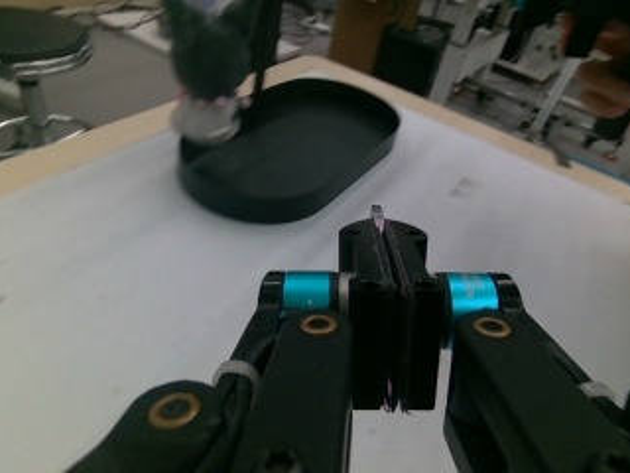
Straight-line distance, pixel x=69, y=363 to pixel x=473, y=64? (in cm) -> Approximately 228.7 centimetres.
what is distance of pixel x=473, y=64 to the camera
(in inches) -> Pixel x=473, y=64 sits about 83.0 inches away.
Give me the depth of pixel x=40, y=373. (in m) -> Looks like 0.244 metres.
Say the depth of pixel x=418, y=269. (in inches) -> Roughly 3.4 inches from the viewpoint.
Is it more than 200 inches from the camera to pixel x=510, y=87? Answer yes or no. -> No.
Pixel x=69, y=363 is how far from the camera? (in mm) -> It's about 251 millimetres away.
